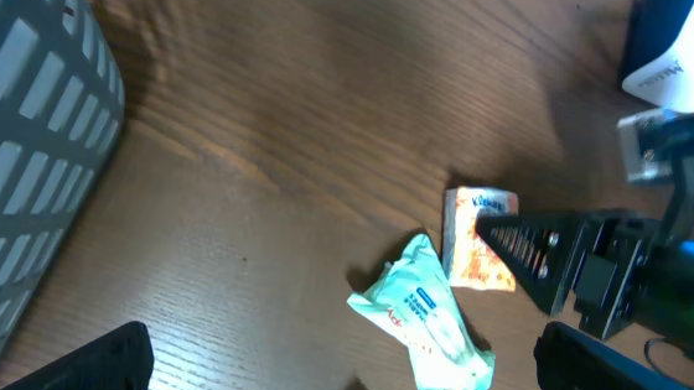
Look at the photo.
farther of pixel (650, 360) and pixel (45, 305)	pixel (650, 360)
depth at pixel (25, 209)	16.4 centimeters
pixel (289, 227) vs pixel (652, 87) farther	pixel (652, 87)
pixel (229, 380) observed depth	27.7 centimeters
distance between pixel (652, 87) and pixel (229, 380)	42.8 centimeters
